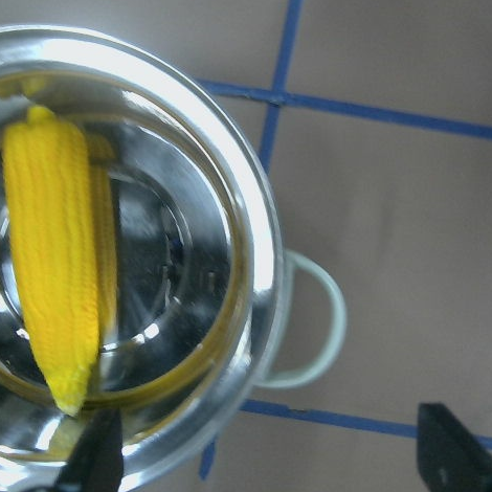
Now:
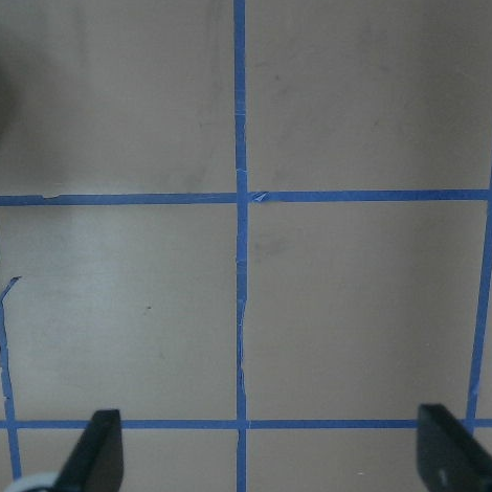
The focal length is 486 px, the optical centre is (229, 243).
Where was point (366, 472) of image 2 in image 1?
out of view
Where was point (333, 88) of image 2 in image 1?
out of view
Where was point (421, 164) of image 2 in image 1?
out of view
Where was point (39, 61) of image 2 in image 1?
[327, 255]
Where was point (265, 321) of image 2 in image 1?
out of view
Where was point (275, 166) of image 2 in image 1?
out of view
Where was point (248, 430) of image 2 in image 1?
out of view
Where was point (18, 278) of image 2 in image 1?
out of view
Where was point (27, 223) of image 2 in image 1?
[262, 437]
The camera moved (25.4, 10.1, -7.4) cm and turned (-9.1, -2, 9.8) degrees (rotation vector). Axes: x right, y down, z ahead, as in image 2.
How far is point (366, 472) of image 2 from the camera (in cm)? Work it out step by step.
Same point in image 1: out of view, so can't triangulate
Depth by eye ~ 52.1 cm
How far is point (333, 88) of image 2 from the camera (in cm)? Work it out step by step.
Same point in image 1: out of view, so can't triangulate
Depth by eye ~ 43.7 cm
